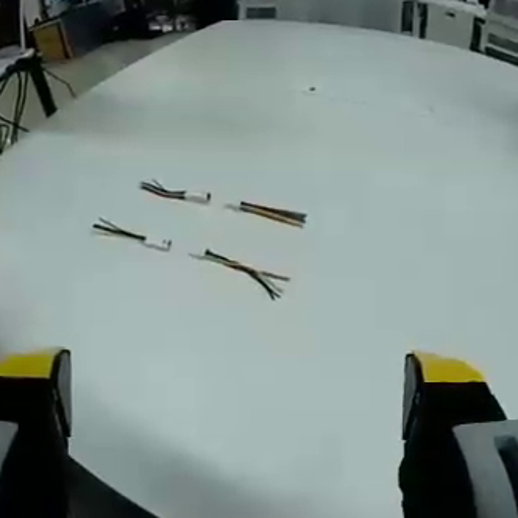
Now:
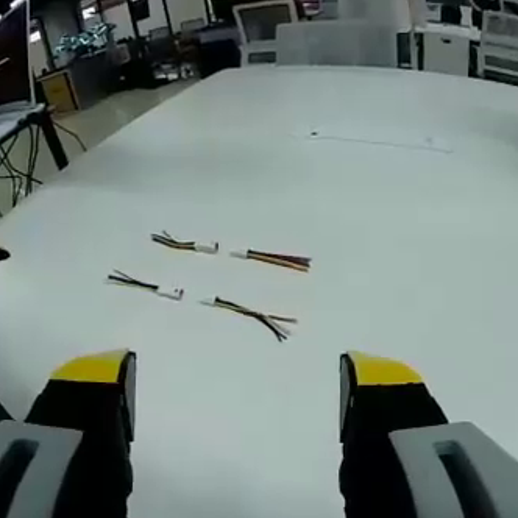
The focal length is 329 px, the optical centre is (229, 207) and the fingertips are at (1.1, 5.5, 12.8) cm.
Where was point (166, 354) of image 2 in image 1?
[150, 308]
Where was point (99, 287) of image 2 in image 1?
[83, 238]
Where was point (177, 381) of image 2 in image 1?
[162, 338]
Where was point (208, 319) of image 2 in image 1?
[196, 272]
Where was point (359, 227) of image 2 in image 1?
[356, 186]
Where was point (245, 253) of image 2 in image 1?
[239, 205]
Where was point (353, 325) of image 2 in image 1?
[348, 286]
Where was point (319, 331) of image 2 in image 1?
[312, 291]
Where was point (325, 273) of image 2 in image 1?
[319, 230]
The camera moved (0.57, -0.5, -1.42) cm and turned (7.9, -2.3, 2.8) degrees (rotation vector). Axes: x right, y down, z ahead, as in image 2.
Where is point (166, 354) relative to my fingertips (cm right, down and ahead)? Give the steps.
In image 1: (150, 308)
Lens distortion: too large to triangulate
Depth by eye ~ 26.2 cm
Right of the camera ~ -5.5 cm
Down from the camera ~ 12.8 cm
From the fingertips = (right, down, depth) - fingertips = (-5.5, 12.8, 26.2) - (1.1, 5.5, 12.8) = (-6.6, 7.3, 13.4) cm
Would closing now pinch that exact spot? no
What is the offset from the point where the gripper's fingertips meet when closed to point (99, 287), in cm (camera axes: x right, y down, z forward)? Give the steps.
In image 1: (83, 238)
Lens distortion: too large to triangulate
Depth by eye ~ 34.3 cm
Right of the camera ~ -14.7 cm
Down from the camera ~ 9.1 cm
From the fingertips = (right, down, depth) - fingertips = (-14.7, 9.1, 34.3) - (1.1, 5.5, 12.8) = (-15.8, 3.6, 21.5) cm
Would closing now pinch that exact spot? no
